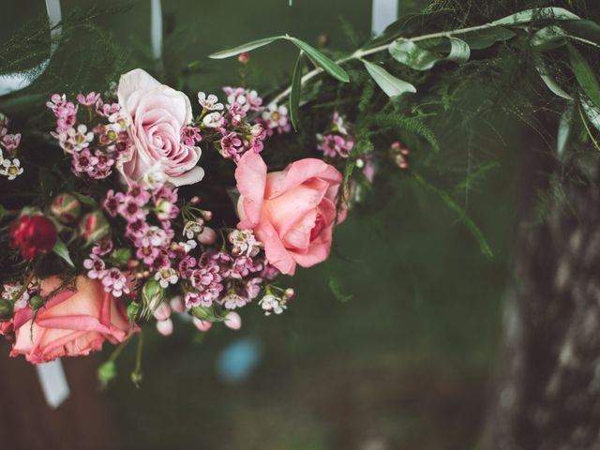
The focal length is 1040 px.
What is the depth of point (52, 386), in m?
0.661
